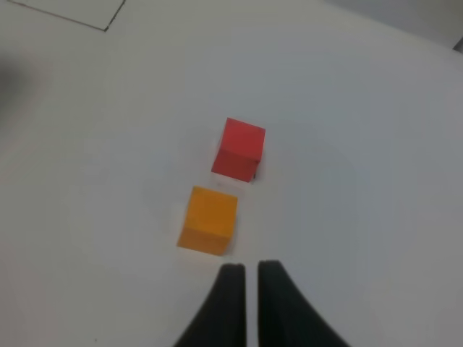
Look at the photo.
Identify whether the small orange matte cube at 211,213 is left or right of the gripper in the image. It's left for the small orange matte cube at 211,213.
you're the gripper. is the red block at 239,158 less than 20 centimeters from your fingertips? no
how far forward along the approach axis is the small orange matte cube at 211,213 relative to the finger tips Approximately 8.5 inches.
